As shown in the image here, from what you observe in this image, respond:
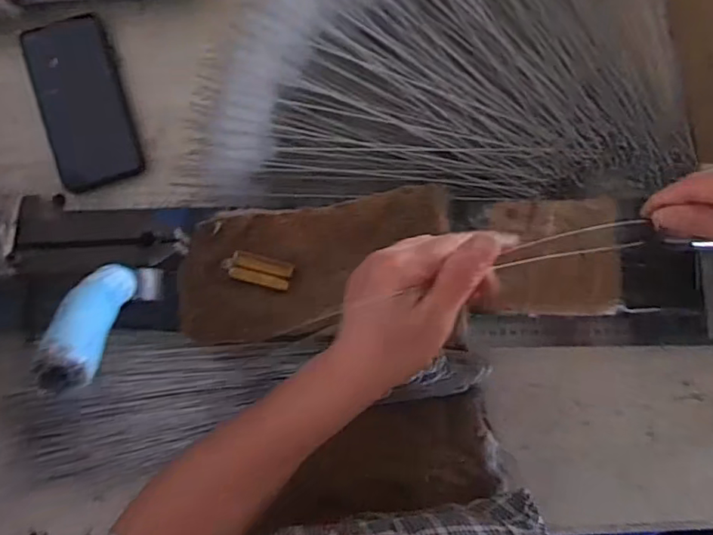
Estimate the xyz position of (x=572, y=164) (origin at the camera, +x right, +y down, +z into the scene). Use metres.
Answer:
(0.204, -0.097, 0.515)

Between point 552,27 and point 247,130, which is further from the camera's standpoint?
point 552,27

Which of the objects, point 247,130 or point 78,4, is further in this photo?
point 78,4

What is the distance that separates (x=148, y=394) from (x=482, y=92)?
1.321 feet

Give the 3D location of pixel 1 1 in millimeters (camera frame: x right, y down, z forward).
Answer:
(-316, -237, 488)

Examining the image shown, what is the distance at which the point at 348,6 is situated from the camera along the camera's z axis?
47.0cm

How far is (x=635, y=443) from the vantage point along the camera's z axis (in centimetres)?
49.2

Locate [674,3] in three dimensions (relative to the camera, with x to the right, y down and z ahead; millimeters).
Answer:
(316, -262, 543)

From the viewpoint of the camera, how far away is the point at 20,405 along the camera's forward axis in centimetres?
46.5

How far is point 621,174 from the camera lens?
53.1cm

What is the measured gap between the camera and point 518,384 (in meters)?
0.503

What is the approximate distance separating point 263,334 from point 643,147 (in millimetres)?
401

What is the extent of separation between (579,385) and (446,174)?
0.750ft

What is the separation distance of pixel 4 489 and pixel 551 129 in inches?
22.64

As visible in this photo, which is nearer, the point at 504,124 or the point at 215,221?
the point at 215,221

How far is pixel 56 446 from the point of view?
46.7 cm

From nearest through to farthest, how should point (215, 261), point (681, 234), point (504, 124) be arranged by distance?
point (681, 234) → point (215, 261) → point (504, 124)

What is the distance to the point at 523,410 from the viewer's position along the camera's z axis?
49.8cm

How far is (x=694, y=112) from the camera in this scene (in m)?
0.529

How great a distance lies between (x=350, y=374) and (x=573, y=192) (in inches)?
12.54

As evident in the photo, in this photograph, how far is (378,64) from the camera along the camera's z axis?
0.483 meters

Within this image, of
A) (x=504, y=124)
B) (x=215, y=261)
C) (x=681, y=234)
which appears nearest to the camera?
(x=681, y=234)

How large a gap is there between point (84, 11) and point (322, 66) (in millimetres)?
247
